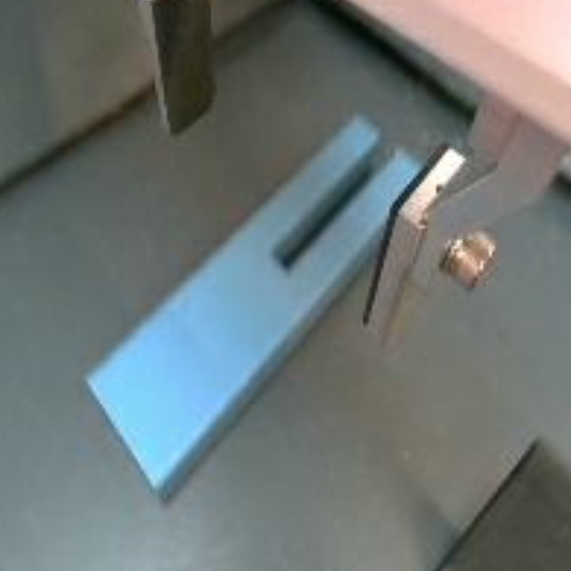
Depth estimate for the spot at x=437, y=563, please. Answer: 15 cm
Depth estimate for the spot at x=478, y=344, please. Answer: 19 cm
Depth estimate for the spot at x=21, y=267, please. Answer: 19 cm
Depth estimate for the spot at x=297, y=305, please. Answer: 17 cm
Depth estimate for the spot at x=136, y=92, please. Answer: 23 cm
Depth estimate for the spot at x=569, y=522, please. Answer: 13 cm
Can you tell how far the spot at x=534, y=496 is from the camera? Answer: 13 cm
